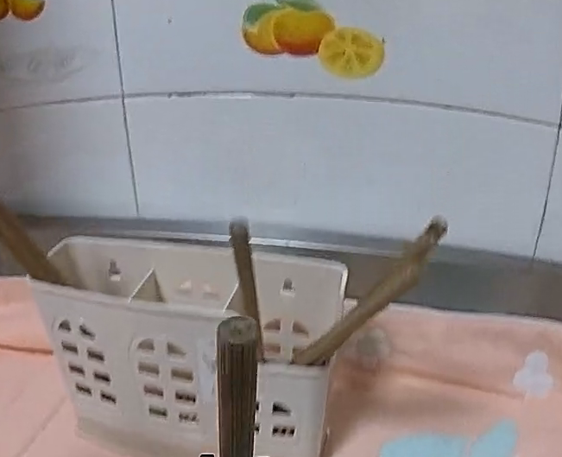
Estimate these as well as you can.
Find how much deeper the spot at x=206, y=294 is than the holder seen at x=195, y=375 in this image. (in centimeters) No need to be exact. Just the number.
=> 5
In this picture, how far from the camera is the spot at x=476, y=215, in centimeters? No need to be exact. Just the number.
=> 39
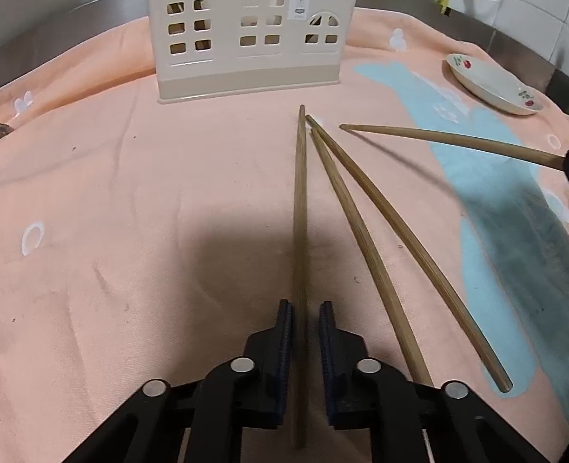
Find how much deeper the holder seen at x=248, y=25 is than the spot at x=256, y=405 in this image. (in centimeters) No need to be exact. Just the number.
=> 13
In this picture, how far from the camera is the chopstick seen at x=300, y=216, in centimeters? No need to be exact. Just the number.
=> 16
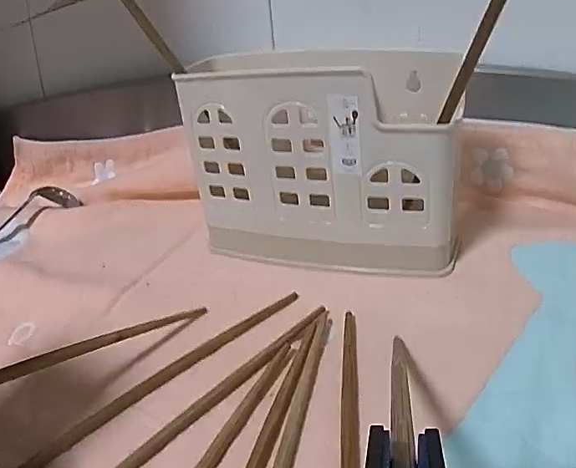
In this picture, how far from the camera is the holder seen at x=323, y=165, in centimeters? No need to be exact. Just the number.
=> 33
